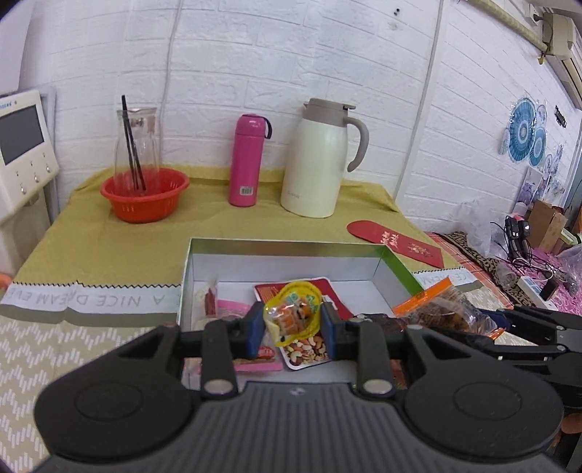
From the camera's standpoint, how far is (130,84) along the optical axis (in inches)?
16.91

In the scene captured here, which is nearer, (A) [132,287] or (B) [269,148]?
(A) [132,287]

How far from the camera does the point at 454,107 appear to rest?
0.697 meters

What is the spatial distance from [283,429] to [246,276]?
0.317 metres

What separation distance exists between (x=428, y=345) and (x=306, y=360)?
206mm

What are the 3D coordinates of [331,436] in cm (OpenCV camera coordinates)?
(0.6, 3.9, 4.4)

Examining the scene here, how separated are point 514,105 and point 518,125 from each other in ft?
0.348

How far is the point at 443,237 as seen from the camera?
0.878 metres

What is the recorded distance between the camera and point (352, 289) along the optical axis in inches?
15.70

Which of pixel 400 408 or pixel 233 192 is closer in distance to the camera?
pixel 400 408

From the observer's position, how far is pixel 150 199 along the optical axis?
407 millimetres

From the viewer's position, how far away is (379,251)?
1.307 feet

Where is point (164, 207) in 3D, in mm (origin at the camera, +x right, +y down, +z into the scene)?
(-249, -63, 452)

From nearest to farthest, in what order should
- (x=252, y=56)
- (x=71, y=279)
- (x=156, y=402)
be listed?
(x=156, y=402) → (x=71, y=279) → (x=252, y=56)

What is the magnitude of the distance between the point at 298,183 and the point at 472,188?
30.43 inches

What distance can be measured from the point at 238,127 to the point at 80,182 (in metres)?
0.420

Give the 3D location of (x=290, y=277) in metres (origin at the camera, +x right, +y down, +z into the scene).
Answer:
(-0.014, 0.050, 0.375)

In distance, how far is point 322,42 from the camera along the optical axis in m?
0.509

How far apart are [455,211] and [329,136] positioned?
70.4cm

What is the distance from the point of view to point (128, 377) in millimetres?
55

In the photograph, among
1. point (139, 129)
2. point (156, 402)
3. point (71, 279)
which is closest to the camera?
point (156, 402)

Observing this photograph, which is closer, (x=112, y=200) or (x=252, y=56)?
(x=112, y=200)

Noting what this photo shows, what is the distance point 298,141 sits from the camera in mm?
557
